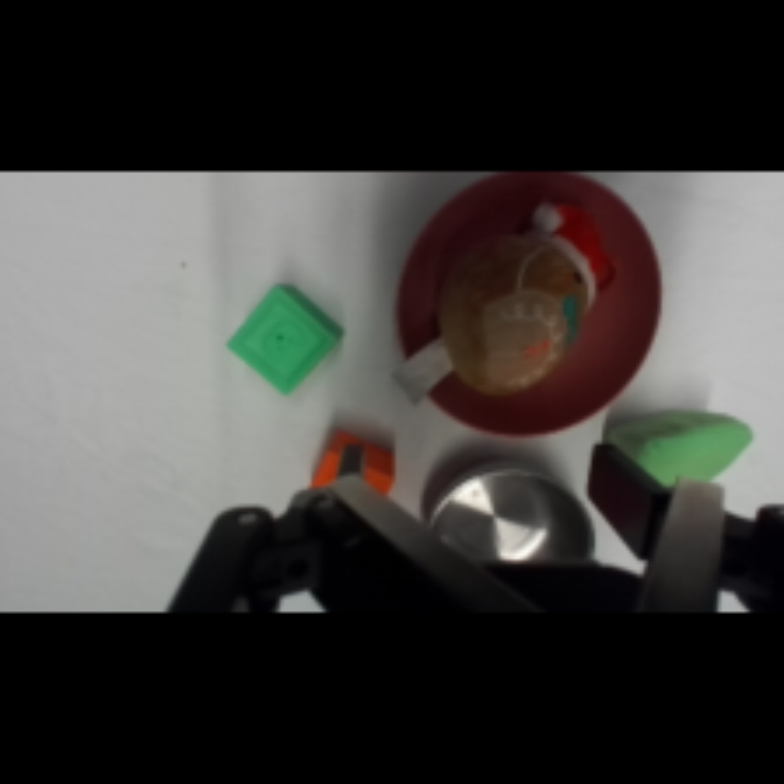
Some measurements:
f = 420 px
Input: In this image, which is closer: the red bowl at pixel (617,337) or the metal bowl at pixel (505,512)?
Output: The red bowl
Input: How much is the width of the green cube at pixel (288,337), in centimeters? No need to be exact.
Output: 6 centimeters
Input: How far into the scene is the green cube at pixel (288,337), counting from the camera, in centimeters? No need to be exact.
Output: 30 centimeters
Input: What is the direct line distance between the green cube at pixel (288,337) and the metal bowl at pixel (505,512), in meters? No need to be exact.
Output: 0.24 meters
